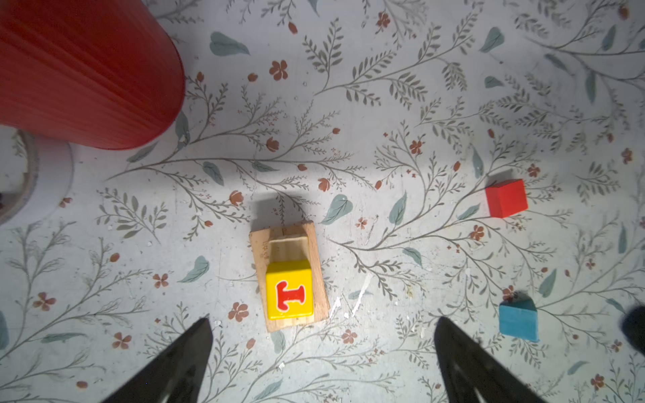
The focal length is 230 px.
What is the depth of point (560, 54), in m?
0.244
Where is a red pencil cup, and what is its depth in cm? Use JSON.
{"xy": [92, 70], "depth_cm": 11.1}
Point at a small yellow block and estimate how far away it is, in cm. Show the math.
Pixel: (290, 290)
Edge pixels: (267, 291), (312, 288)
Size in pixels = √((312 − 267)² + (291 − 288)²) = 45 px
True size ≈ 2.9 cm
Depth = focal length × true size ÷ size in pixels = 230 × 2.9 ÷ 45 = 14.8 cm
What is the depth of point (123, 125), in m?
0.151
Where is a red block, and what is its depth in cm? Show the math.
Pixel: (507, 193)
Edge pixels: (503, 181), (510, 215)
Size in pixels = √((510 − 503)² + (215 − 181)²) = 35 px
True size ≈ 3.2 cm
Depth = focal length × true size ÷ size in pixels = 230 × 3.2 ÷ 35 = 21.0 cm
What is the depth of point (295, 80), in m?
0.201
